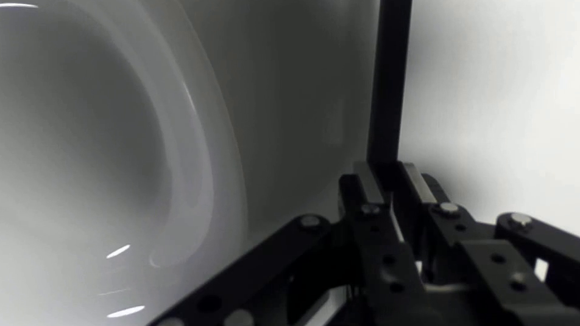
Estimate the camera's range to the surface at [309, 245]. No need to be exact.
Answer: 11 centimeters.
Of the surface at [50, 306] and the surface at [331, 186], which has the smaller depth?
Answer: The surface at [331, 186].
how far away is the surface at [76, 225] from the camera in this shot
No need to be exact.
Answer: 23 centimeters.
